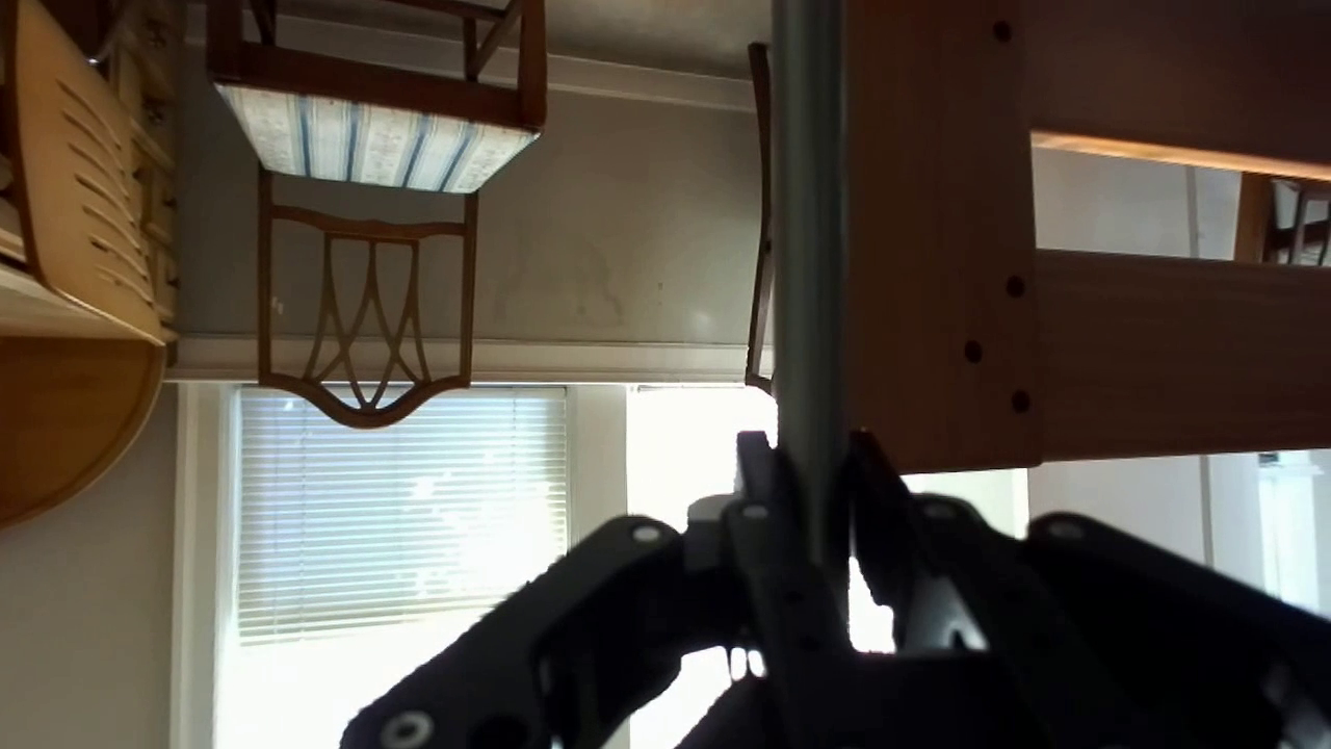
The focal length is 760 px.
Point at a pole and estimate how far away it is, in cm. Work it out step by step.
Position in the image: (811, 196)
Edges: (775, 307), (843, 306)
Span in the image = √((843 - 775)² + (307 - 306)²) = 68 px
Actual span ≈ 1.3 cm
Distance = focal length × actual span / span in the image = 760 × 1.3 / 68 = 14.5 cm
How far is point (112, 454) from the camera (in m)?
1.458
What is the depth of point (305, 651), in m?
1.596
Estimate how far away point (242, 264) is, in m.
1.512
